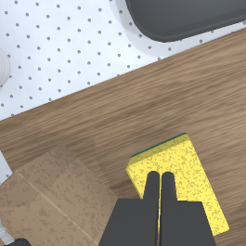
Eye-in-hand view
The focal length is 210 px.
Input: need distance the sponge at (185, 173) to the box at (47, 211)
[centimetres]
Output: The vector from the sponge at (185, 173) to the box at (47, 211) has a length of 10.4 cm.
Input: need distance the spot at pixel (152, 85) to the spot at pixel (126, 110)
[centimetres]
Output: The vector from the spot at pixel (152, 85) to the spot at pixel (126, 110) has a length of 3.4 cm.
Input: need distance the spot at pixel (46, 85) to the spot at pixel (213, 54)
[centimetres]
Output: The vector from the spot at pixel (46, 85) to the spot at pixel (213, 54) has a length of 15.4 cm.
Input: need distance the spot at pixel (145, 81) to the spot at pixel (224, 4)
[centimetres]
Output: The vector from the spot at pixel (145, 81) to the spot at pixel (224, 4) has a length of 9.3 cm.
Input: Depth to the sponge at (185, 173), please. [centimetres]
Output: Seen from the camera, the sponge at (185, 173) lies at a depth of 16.4 cm.
Input: Does the box at (47, 211) or the spot at pixel (86, 59) sit farther from the camera?
Output: Between the spot at pixel (86, 59) and the box at (47, 211), the one that lies farther from the camera is the spot at pixel (86, 59).
